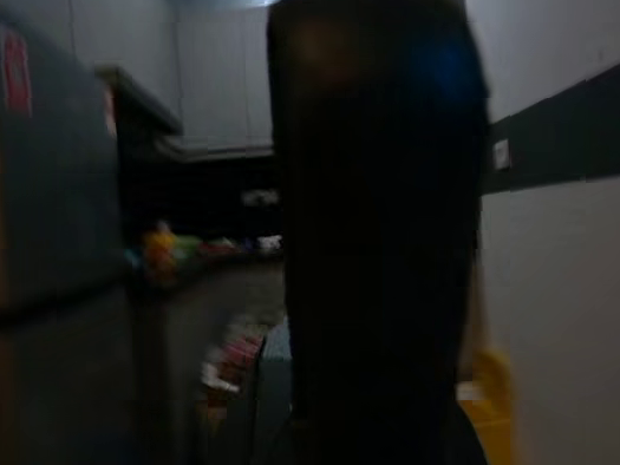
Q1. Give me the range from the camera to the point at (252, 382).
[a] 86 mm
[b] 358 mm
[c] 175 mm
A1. a

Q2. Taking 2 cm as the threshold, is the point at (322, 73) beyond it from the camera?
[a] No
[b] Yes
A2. b

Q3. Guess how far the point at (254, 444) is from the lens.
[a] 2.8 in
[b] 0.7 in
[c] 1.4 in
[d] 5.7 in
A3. a

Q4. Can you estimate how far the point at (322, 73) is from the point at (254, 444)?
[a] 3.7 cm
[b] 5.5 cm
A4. b

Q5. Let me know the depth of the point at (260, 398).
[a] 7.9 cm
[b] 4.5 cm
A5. a

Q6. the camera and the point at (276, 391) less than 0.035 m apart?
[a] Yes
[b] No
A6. b

